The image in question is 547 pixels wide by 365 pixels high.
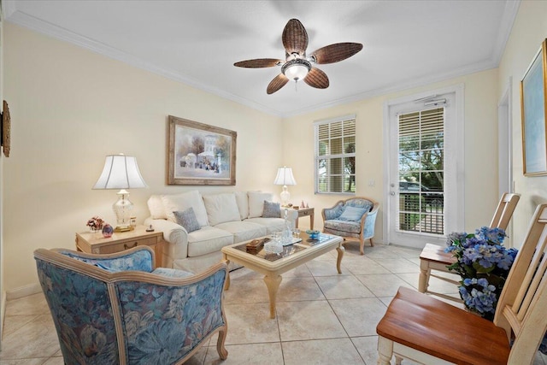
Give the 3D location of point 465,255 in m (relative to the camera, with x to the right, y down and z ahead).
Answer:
(1.06, 0.40, 1.23)

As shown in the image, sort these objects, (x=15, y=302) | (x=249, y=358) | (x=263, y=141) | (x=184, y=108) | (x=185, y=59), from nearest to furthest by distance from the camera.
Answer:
(x=249, y=358), (x=15, y=302), (x=185, y=59), (x=184, y=108), (x=263, y=141)

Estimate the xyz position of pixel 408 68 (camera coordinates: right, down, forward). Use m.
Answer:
(1.88, -1.58, 3.08)

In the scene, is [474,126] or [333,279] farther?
[474,126]

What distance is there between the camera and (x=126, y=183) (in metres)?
2.23

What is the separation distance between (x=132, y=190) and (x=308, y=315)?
2.53 m

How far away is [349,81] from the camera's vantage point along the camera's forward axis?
3.47m

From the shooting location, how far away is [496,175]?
9.53ft

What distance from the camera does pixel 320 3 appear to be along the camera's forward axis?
1.93 m

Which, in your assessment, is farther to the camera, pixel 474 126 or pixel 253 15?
pixel 474 126

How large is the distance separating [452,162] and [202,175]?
3784 millimetres

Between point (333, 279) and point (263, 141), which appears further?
point (263, 141)

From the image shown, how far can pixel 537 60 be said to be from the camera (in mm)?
1434

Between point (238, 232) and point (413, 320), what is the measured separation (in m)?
2.09

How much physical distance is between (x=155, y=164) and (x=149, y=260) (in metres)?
1.79

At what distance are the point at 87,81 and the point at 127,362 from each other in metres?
2.85

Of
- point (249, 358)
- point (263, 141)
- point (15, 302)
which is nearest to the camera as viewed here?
point (249, 358)

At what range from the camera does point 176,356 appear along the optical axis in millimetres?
1108

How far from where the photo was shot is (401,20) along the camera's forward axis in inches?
84.3

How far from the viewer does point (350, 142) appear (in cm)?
423

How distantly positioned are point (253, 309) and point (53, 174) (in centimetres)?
241

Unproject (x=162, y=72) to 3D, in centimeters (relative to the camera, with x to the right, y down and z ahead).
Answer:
(-153, -153, 308)

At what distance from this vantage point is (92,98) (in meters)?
2.52
